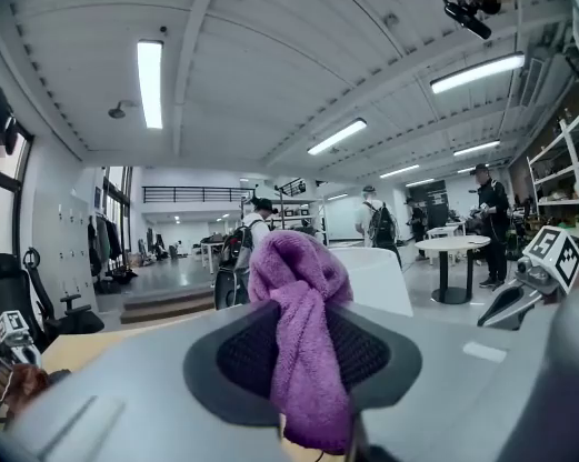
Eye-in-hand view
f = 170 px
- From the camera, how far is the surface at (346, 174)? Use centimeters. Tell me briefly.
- Measured from the camera, the surface at (346, 174) is 475.6 centimeters away.
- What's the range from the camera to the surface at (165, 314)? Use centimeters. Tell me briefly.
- The surface at (165, 314) sits 217.6 centimeters from the camera.
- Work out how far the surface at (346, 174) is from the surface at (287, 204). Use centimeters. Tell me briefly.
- Measured point to point, the surface at (346, 174) and the surface at (287, 204) are 227.7 centimeters apart.
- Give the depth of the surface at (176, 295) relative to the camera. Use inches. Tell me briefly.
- The camera sees the surface at (176, 295) at a depth of 102.3 inches.
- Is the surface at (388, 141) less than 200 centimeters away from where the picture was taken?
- Nope
